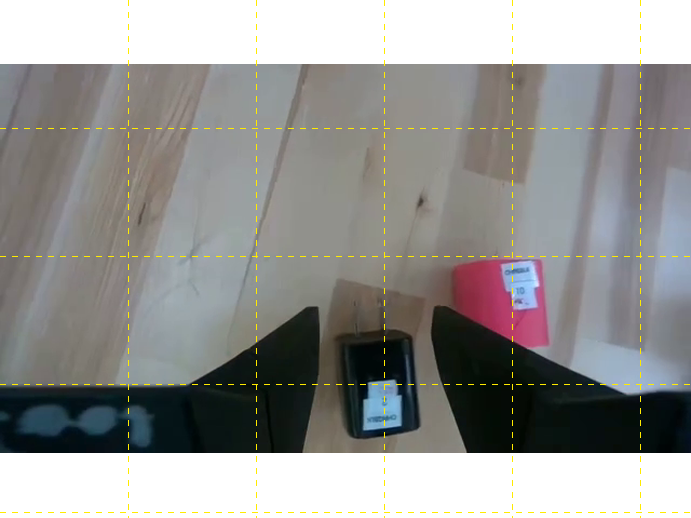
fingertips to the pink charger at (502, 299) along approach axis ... 4.0 centimetres
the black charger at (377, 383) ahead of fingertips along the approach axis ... 1.9 centimetres
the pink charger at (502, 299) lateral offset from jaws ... Right: 5.7 centimetres
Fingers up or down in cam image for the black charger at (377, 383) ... Down
